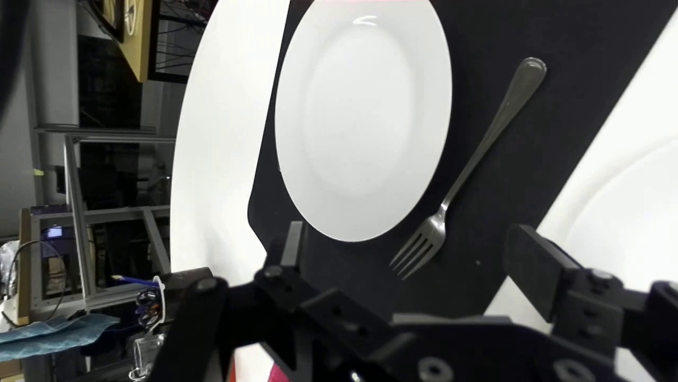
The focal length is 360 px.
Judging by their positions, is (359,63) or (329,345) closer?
(329,345)

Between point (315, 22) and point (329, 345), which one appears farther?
point (315, 22)

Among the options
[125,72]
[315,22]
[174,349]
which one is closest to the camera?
[174,349]

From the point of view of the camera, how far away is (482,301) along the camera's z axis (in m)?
0.263

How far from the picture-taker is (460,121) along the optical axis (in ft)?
0.876

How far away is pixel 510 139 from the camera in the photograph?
0.786 feet

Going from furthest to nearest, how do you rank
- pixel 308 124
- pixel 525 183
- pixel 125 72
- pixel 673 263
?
pixel 125 72
pixel 308 124
pixel 525 183
pixel 673 263

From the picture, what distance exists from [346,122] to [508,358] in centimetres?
30.4

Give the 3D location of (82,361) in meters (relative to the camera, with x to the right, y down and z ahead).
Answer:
(-2.640, 1.791, 3.811)

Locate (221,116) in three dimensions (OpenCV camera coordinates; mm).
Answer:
(-197, -129, 638)

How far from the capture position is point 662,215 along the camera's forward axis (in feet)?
0.599

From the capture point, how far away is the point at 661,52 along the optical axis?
0.180 meters

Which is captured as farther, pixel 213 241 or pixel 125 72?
pixel 125 72

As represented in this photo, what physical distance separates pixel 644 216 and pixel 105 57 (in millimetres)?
4375

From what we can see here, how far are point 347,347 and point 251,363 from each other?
59.9 cm

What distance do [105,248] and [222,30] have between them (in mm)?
2367

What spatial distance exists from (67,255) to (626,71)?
4.200 m

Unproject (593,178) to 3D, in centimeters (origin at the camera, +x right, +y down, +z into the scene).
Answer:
(14.7, -0.7, 20.6)

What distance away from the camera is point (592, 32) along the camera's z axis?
7.90 inches

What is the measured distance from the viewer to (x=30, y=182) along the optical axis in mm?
3570

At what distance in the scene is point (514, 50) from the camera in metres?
0.234

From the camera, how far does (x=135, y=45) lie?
4.030 ft

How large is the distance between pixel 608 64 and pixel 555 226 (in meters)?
0.095
